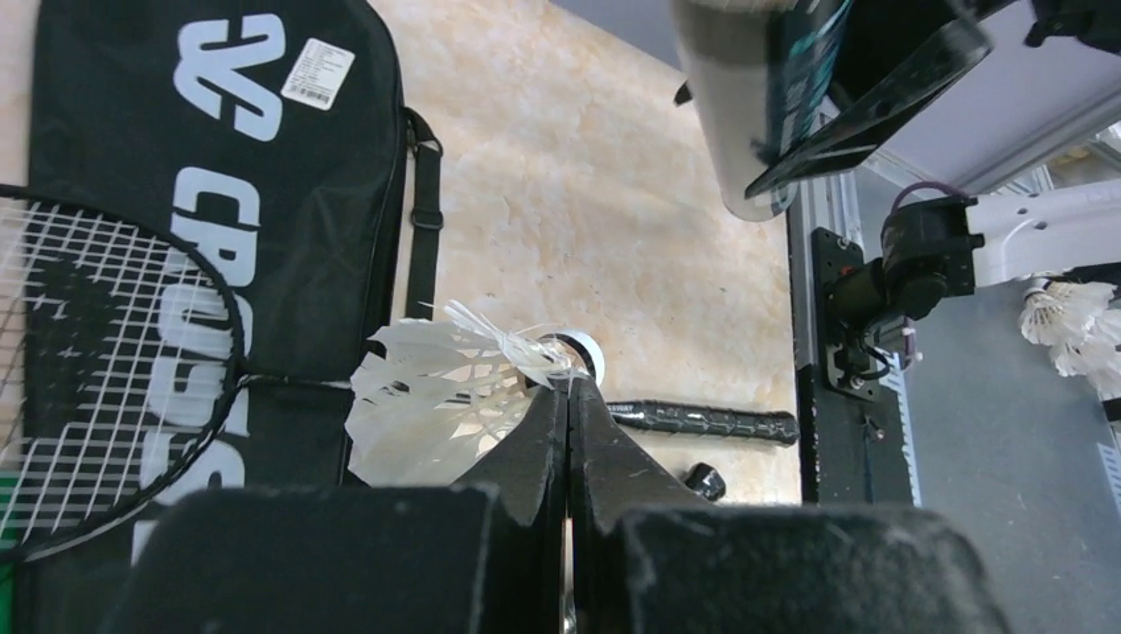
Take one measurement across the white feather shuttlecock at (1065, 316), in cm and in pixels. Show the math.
Physical span ~ 8.4 cm
Endpoints: (1064, 343), (1068, 283)
Span in pixels = sqrt((1068 - 1064)**2 + (343 - 283)**2) = 60 px
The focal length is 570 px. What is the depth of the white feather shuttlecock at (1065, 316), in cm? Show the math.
Distance from the camera = focal length * physical span / span in pixels = 570 * 8.4 / 60 = 79.8 cm
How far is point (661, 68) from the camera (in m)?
0.658
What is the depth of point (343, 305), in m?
0.378
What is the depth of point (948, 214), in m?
0.490
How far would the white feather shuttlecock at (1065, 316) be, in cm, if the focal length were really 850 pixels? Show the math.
Distance from the camera = focal length * physical span / span in pixels = 850 * 8.4 / 60 = 119.0 cm
